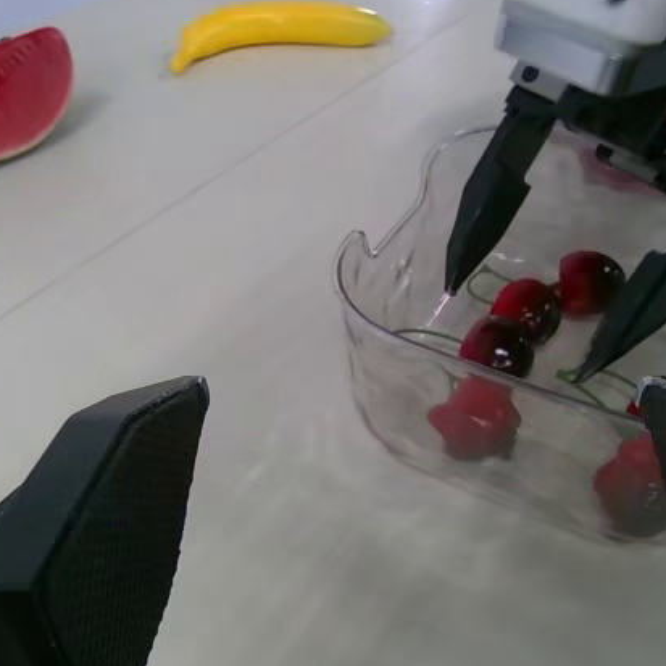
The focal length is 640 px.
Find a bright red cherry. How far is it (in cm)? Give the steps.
Location: (592, 278)
Endpoints: (591, 252), (591, 315)
Apparent size = 315 - 252 = 63 px
Actual size ≈ 2.8 cm
Distance from the camera = focal length × actual size / apparent size = 640 × 2.8 / 63 = 28.4 cm
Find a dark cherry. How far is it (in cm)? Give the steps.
Location: (528, 302)
Endpoints: (504, 289), (558, 326)
Apparent size = √((558 - 504)² + (326 - 289)²) = 65 px
Actual size ≈ 2.9 cm
Distance from the camera = focal length × actual size / apparent size = 640 × 2.9 / 65 = 28.6 cm
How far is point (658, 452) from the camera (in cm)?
9.7
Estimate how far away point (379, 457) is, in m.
0.24
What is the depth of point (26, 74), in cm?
42.0
